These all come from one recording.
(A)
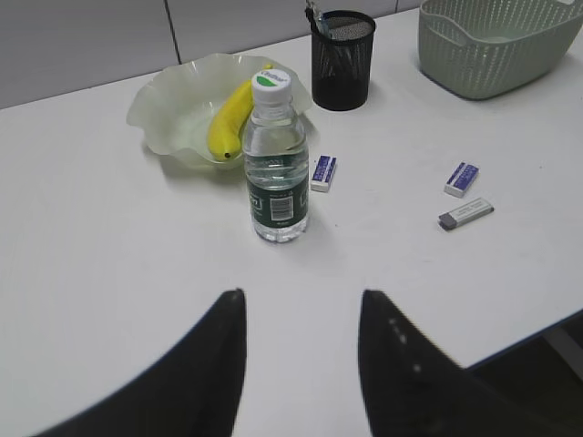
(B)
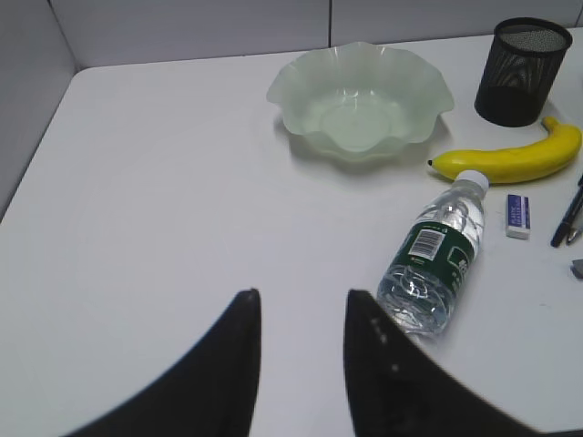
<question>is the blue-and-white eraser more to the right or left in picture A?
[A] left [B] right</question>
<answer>B</answer>
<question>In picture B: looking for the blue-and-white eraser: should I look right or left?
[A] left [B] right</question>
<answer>B</answer>
